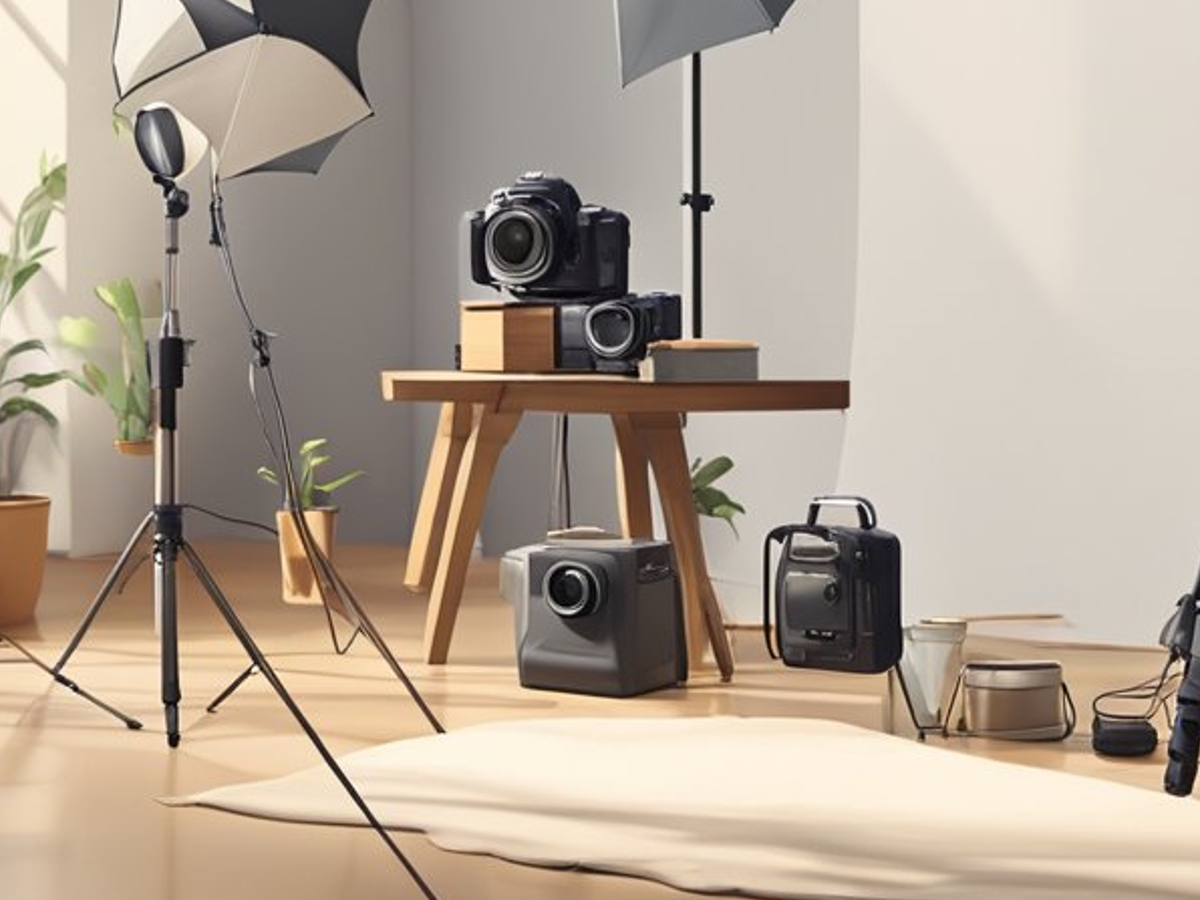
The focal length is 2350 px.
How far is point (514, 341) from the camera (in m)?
4.82
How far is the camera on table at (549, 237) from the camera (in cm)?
491.8
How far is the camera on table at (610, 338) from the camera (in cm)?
472.3
